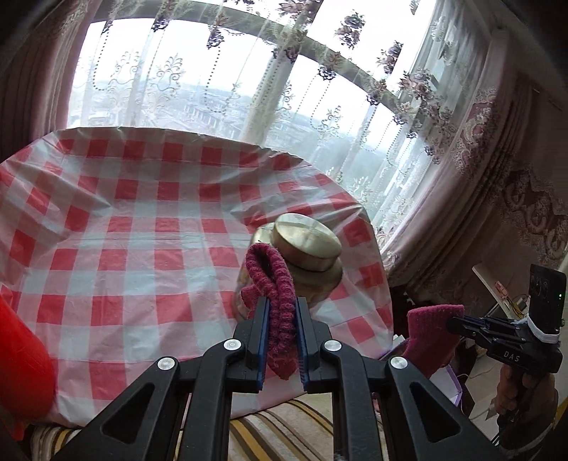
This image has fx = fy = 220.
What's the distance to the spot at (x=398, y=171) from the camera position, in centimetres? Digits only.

97.9

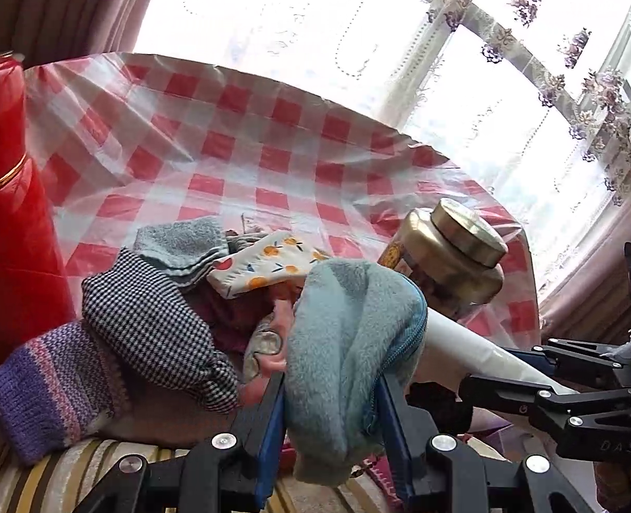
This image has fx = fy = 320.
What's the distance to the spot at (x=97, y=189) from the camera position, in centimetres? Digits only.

37.1

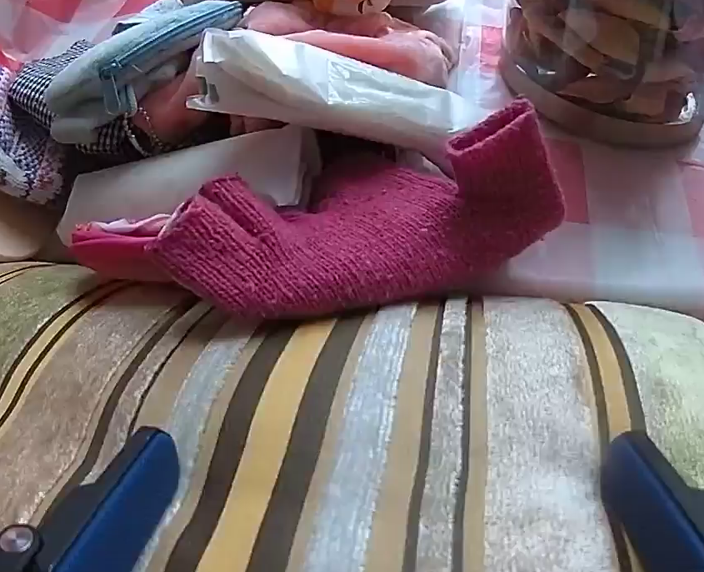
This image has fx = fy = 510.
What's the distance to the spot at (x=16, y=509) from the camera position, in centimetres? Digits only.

9.3

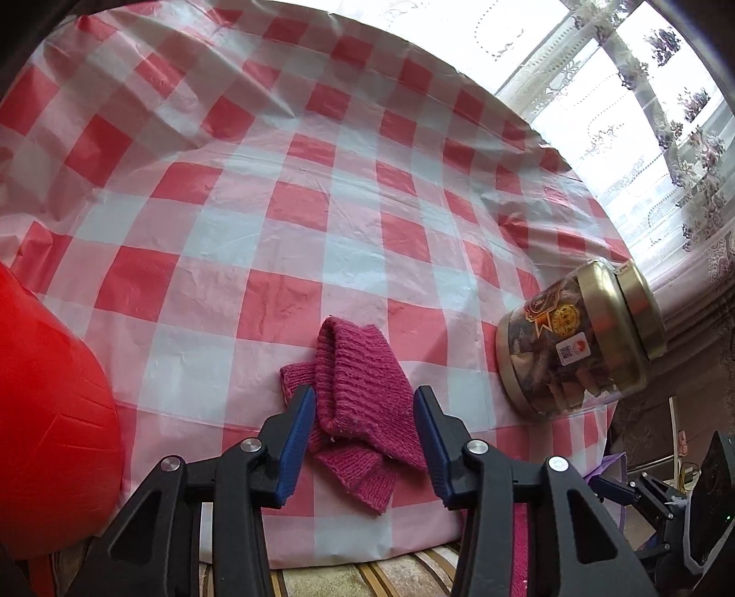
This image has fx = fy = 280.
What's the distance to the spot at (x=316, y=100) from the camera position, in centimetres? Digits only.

30.8

